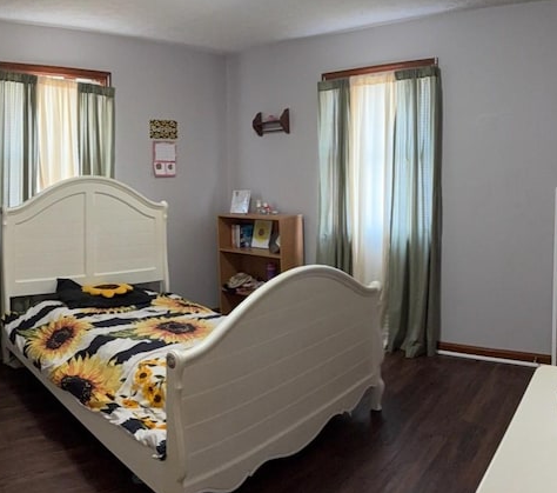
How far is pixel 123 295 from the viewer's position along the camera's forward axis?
4.29 meters

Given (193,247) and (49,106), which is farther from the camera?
(193,247)

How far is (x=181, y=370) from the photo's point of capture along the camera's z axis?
7.26 ft

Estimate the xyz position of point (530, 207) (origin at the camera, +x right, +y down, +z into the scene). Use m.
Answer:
(1.72, -0.26, 4.28)

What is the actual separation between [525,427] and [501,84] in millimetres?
3198

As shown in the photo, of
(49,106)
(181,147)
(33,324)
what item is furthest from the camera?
(181,147)

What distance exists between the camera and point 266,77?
5.54 meters

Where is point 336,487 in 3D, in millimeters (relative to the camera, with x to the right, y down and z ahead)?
(251, 1041, 2700)

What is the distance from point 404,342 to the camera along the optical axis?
4749 millimetres

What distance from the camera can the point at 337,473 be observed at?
111 inches

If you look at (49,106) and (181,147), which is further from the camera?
(181,147)

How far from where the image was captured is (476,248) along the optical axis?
14.7 ft

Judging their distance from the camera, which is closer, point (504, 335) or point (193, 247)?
point (504, 335)

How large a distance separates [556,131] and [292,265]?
2253 millimetres

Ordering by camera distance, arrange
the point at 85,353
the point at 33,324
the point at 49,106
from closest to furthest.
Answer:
the point at 85,353 < the point at 33,324 < the point at 49,106

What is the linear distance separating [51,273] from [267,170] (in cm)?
211

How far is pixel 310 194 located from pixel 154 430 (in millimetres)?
3216

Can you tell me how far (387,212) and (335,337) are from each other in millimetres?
1883

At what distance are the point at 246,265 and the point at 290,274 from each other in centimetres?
303

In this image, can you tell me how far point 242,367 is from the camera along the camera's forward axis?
98.2 inches

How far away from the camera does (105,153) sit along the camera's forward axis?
4941 millimetres

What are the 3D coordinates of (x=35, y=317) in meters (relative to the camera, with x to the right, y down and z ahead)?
(-1.56, 0.45, 3.98)

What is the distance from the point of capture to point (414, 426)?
3.36 meters
